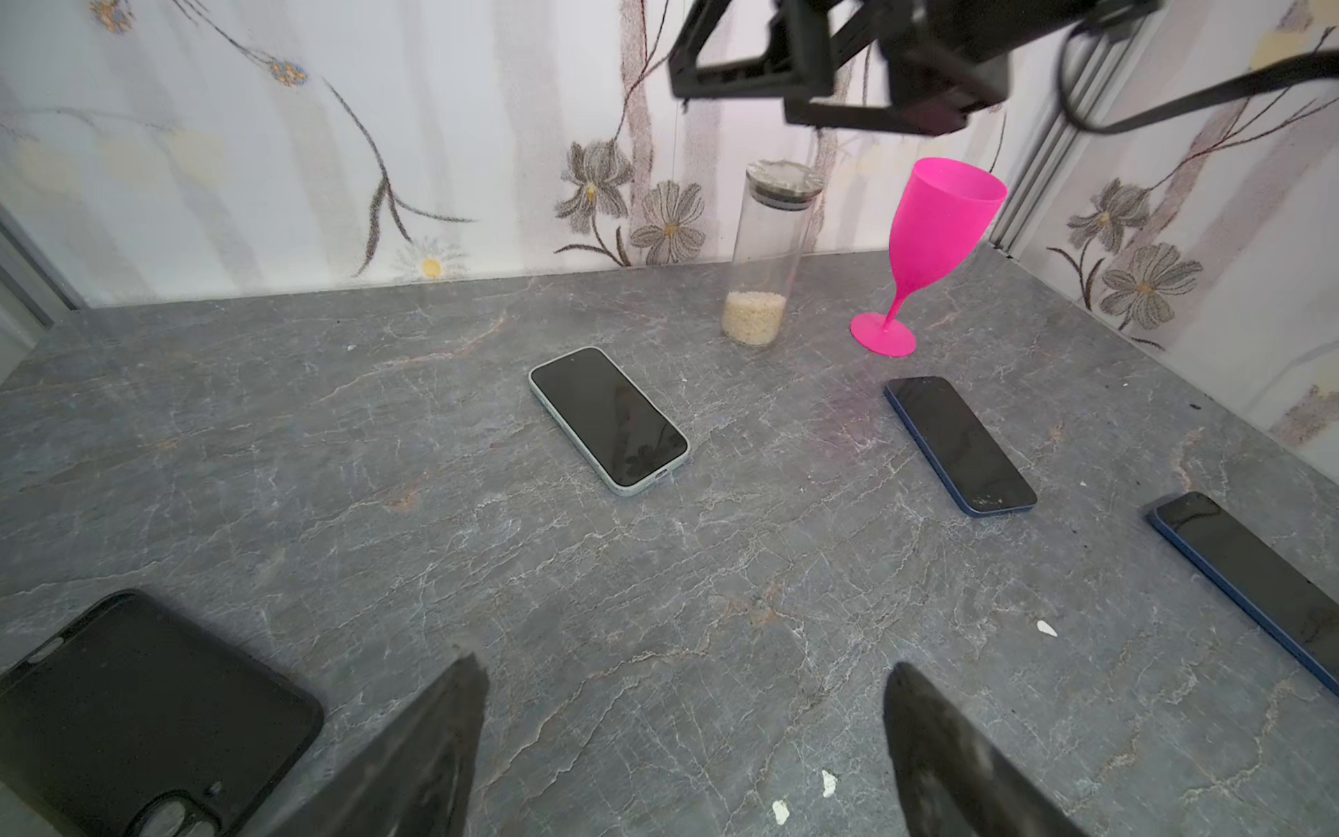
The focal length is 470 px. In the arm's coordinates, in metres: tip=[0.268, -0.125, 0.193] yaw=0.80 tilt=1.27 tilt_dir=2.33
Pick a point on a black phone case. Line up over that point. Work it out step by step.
Black phone case: pixel (137, 709)
Spot straight below the gripper: (632, 825)
Offset right in the image ~ -0.246 m
Offset up in the image ~ 0.041 m
Image right, in the arm's axes = (cos(yaw), sin(yaw)) = (cos(0.80), sin(0.80)) = (0.697, 0.717)
Image up, in the arm's axes = (-sin(yaw), cos(yaw)) = (-0.717, 0.697)
Move = offset right * image right + offset up * image up = -0.246 * (0.697, 0.717) + 0.041 * (-0.717, 0.697) = (-0.201, -0.148) m
Target = tip + move = (0.268, -0.125) + (-0.201, -0.148) = (0.067, -0.273) m
Distance to move = sqrt((-0.201)**2 + (-0.148)**2) = 0.250 m
Lined up already (within 0.02 m)? 0.250 >= 0.02, so no
